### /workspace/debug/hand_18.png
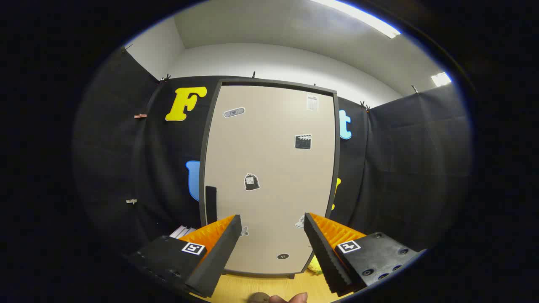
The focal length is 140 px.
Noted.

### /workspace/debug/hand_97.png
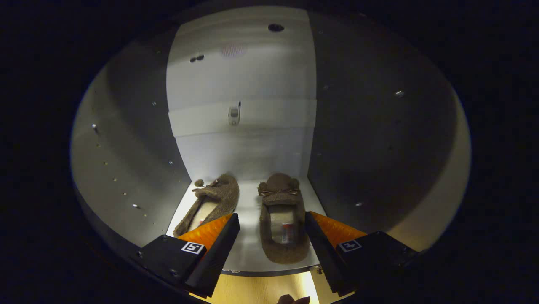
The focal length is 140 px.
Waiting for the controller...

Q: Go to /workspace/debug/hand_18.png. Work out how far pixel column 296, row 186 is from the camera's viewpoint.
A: 327 mm
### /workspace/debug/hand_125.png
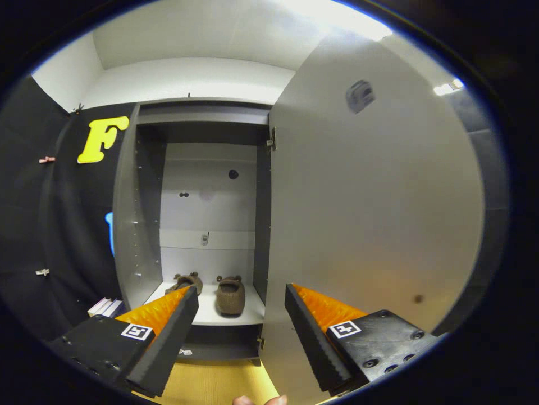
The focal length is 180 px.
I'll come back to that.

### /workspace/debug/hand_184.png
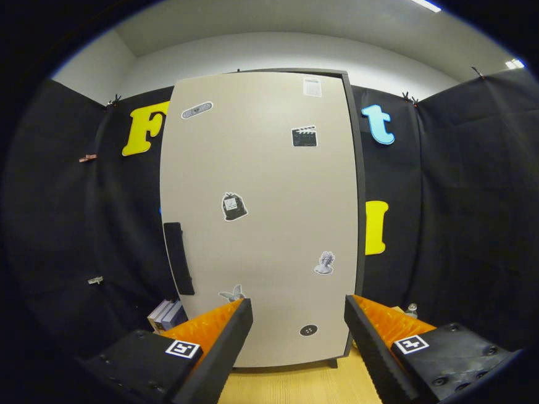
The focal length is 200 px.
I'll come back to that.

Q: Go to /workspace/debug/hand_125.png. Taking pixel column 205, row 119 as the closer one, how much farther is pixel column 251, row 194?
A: 240 mm
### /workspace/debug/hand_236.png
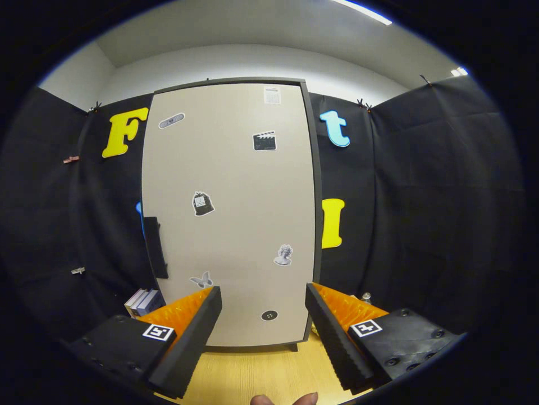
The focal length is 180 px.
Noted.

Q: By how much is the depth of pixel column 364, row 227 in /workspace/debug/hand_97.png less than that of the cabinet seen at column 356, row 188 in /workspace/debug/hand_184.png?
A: 177 mm
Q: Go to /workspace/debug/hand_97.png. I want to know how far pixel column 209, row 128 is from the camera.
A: 273 mm
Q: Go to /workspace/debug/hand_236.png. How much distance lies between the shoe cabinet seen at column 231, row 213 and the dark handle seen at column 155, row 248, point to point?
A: 162 mm
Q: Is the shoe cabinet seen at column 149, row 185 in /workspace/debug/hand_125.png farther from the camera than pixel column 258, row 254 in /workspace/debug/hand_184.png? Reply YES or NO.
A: YES
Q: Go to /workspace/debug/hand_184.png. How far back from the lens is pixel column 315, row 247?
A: 308 mm
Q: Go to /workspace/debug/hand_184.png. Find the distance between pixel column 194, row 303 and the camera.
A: 304 mm
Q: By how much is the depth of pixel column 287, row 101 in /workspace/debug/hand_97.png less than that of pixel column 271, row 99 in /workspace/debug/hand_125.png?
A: 678 mm
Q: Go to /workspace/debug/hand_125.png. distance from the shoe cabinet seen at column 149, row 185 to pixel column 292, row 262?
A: 471 mm
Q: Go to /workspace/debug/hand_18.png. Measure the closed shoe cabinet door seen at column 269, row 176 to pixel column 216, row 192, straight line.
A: 140 mm
